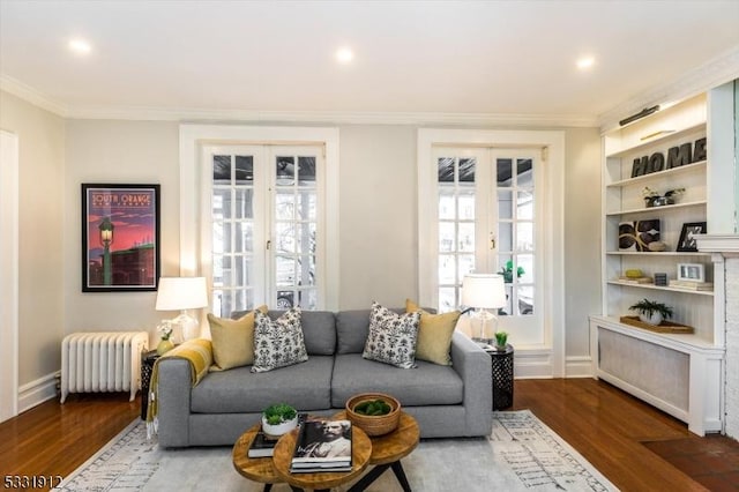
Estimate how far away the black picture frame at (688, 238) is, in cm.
300.0
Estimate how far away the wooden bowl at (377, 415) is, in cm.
188.5
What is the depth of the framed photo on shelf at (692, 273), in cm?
292.4
